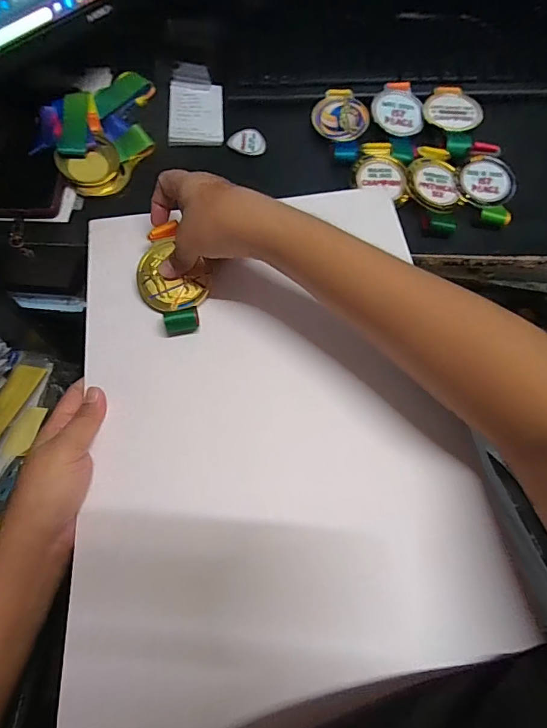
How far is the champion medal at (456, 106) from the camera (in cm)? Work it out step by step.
Opposite edges: (422, 110), (483, 110)
Actual size ≈ 6.7 cm
Apparent size = 483 − 422 = 61 px
Focal length ≈ 420 px
Distance from the camera = focal length × actual size / apparent size = 420 × 6.7 / 61 = 46.1 cm
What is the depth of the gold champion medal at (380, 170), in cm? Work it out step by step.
Opposite edges: (361, 145), (406, 200)
Actual size ≈ 7.4 cm
Apparent size = √((406 − 361)² + (200 − 145)²) = 71 px
Distance from the camera = focal length × actual size / apparent size = 420 × 7.4 / 71 = 43.8 cm
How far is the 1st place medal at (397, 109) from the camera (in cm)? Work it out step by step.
Opposite edges: (399, 82), (399, 137)
Actual size ≈ 6.3 cm
Apparent size = 137 − 82 = 55 px
Distance from the camera = focal length × actual size / apparent size = 420 × 6.3 / 55 = 48.1 cm
